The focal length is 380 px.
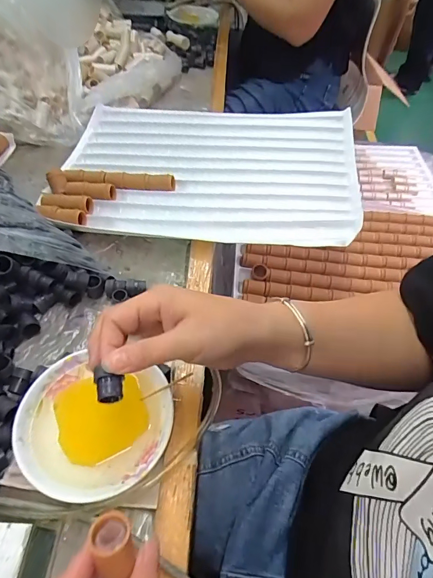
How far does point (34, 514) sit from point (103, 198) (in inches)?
15.18

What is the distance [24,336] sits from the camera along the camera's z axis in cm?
40.7

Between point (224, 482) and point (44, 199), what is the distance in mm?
427

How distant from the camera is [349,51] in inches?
43.80

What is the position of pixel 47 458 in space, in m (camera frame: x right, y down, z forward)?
(-0.143, 0.143, 0.319)

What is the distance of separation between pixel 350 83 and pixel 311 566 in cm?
135.0

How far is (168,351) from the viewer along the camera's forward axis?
0.25 metres

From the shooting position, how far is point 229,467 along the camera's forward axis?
1.312ft

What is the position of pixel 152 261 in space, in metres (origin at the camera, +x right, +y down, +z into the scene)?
(-0.084, -0.036, 0.493)

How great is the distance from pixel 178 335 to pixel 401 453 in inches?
6.18

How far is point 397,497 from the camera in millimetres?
231

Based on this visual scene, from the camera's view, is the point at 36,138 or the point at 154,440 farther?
the point at 36,138

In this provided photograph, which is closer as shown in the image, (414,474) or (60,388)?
(414,474)

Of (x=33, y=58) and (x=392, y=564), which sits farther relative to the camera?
(x=33, y=58)

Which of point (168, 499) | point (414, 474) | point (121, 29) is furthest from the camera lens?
point (121, 29)

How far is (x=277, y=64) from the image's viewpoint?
36.83 inches

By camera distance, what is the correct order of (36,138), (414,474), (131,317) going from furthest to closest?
(36,138), (131,317), (414,474)

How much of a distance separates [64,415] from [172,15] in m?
1.15

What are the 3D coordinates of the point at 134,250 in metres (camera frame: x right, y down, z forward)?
(-0.111, -0.052, 0.506)

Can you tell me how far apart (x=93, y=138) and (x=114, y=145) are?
4.4 cm

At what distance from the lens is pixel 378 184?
0.91 meters

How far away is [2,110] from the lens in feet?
1.95

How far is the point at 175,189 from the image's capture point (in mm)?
544
